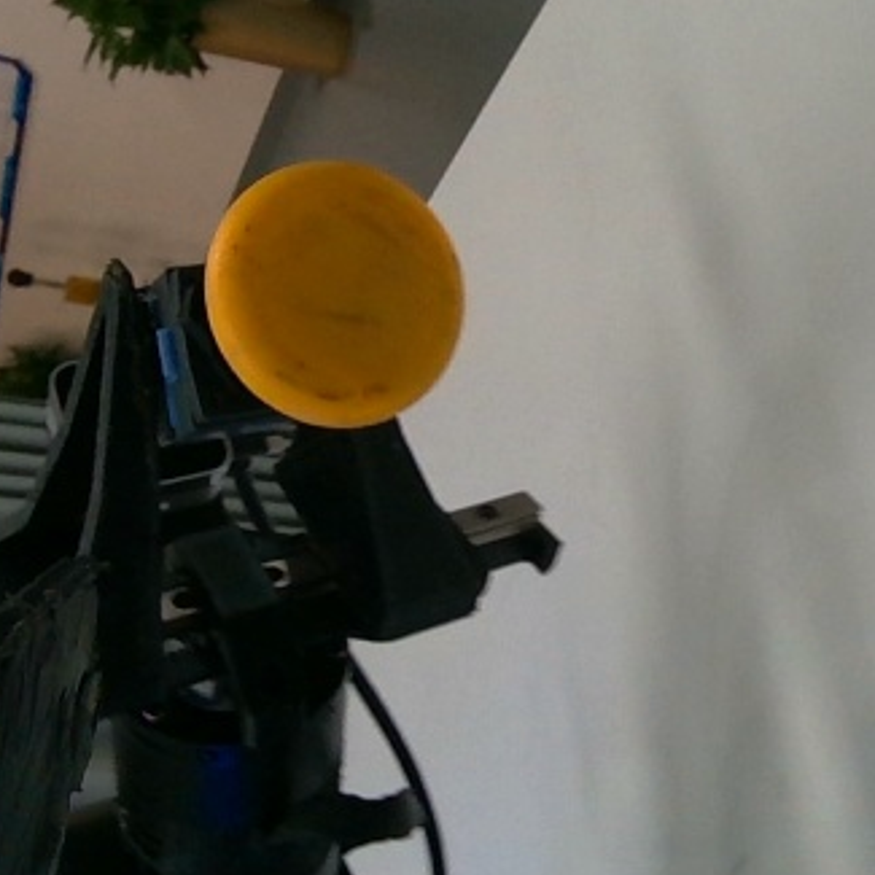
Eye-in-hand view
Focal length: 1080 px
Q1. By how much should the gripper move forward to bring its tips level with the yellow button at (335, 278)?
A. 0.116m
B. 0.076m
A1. B

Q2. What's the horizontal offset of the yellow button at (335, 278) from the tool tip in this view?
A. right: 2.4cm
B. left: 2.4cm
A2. B

